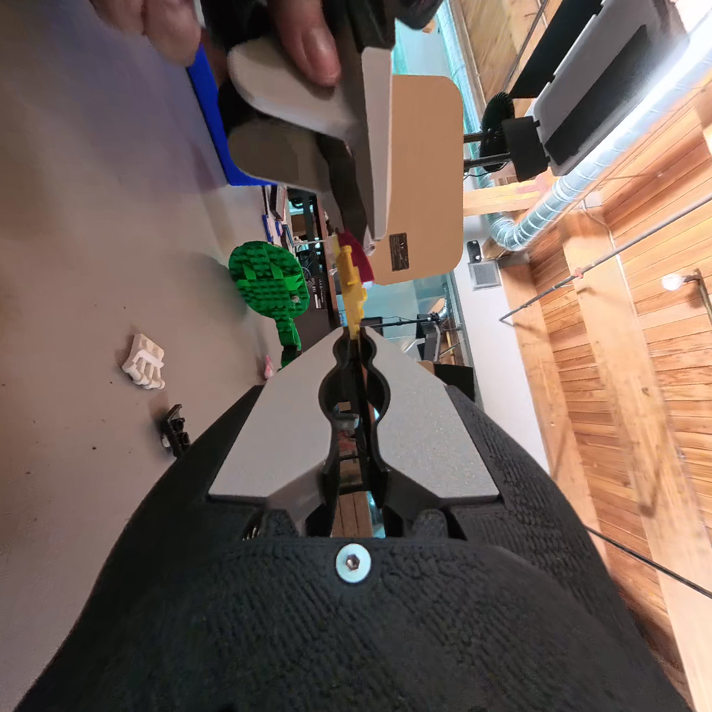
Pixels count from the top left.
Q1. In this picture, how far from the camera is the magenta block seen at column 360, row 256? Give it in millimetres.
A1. That's 138 millimetres.

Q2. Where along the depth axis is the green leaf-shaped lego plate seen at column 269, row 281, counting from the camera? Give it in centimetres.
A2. 26.6 centimetres, roughly.

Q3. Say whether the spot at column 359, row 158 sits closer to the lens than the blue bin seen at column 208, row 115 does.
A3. Yes.

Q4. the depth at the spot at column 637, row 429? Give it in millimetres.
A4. Its depth is about 2601 millimetres.

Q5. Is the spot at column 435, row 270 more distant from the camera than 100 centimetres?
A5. No.

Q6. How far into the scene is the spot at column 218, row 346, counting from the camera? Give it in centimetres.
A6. The camera is 22.0 centimetres from the spot at column 218, row 346.

